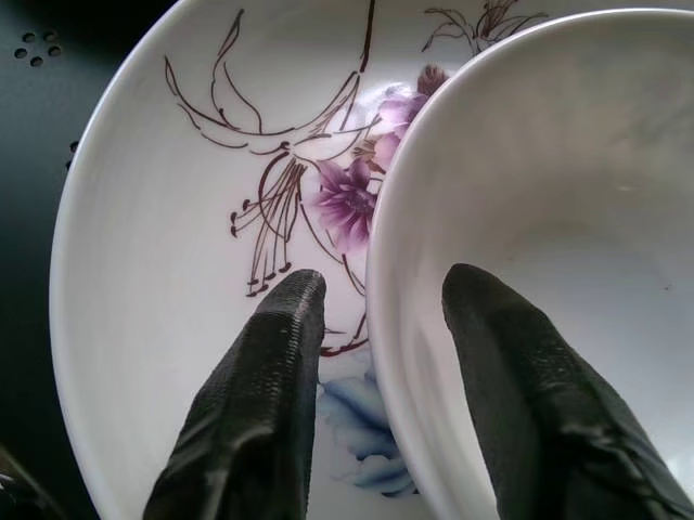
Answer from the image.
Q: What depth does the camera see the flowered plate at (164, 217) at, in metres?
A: 0.124 m
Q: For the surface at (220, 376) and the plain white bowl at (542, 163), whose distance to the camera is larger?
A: the plain white bowl at (542, 163)
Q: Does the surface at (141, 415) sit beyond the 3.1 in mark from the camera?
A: yes
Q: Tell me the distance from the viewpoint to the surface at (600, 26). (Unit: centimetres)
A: 10.2 cm
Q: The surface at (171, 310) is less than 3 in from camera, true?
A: no
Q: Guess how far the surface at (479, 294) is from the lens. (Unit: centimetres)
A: 8.6 cm
